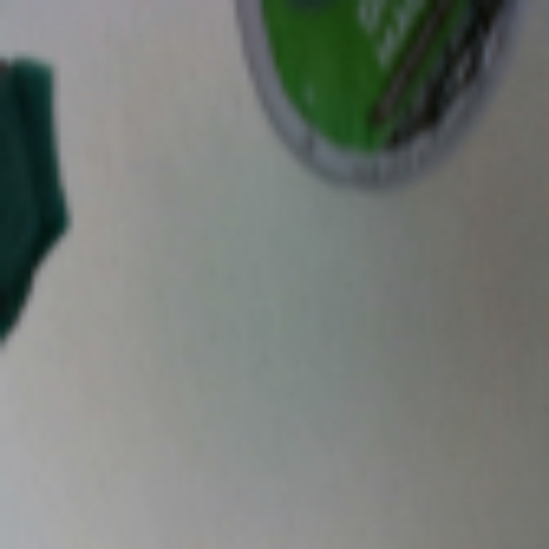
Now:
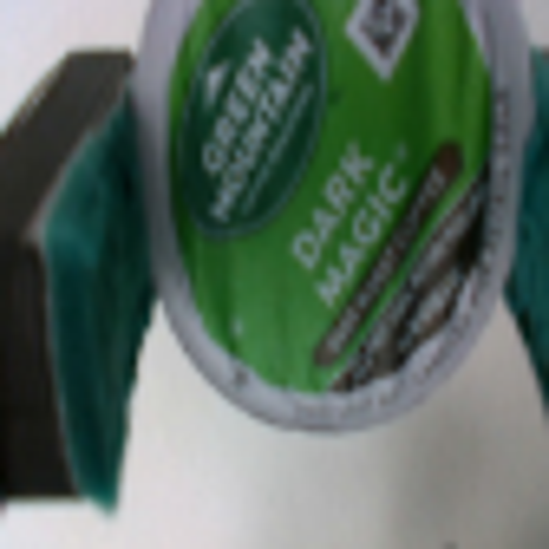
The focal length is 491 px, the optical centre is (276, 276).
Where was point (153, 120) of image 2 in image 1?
out of view
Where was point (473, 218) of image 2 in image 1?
out of view
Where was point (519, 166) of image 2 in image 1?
out of view
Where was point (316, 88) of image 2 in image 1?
out of view
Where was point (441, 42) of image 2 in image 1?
out of view
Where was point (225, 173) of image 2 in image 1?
out of view
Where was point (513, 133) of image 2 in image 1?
out of view
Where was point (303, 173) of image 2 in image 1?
out of view
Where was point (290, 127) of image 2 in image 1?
out of view
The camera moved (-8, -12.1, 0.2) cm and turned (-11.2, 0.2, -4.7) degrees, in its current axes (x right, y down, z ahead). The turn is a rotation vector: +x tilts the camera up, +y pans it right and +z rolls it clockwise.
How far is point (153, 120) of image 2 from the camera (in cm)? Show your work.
Match in image 1: out of view, so can't triangulate
Estimated depth ~ 8.3 cm
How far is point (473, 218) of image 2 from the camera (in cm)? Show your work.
Match in image 1: out of view, so can't triangulate
Estimated depth ~ 9.0 cm
